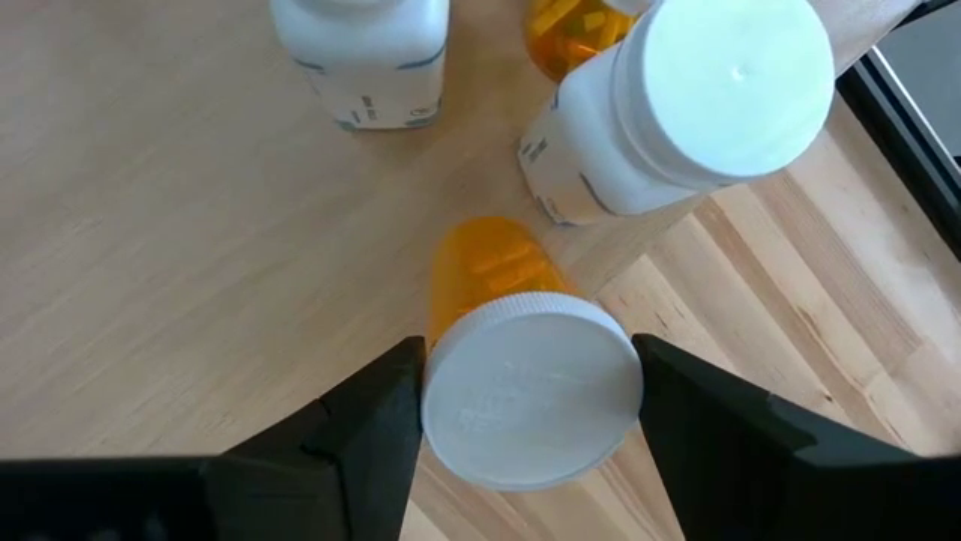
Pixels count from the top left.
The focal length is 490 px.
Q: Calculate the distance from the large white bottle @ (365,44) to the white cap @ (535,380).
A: 7.6 cm
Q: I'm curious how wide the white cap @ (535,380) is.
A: 4.2 cm
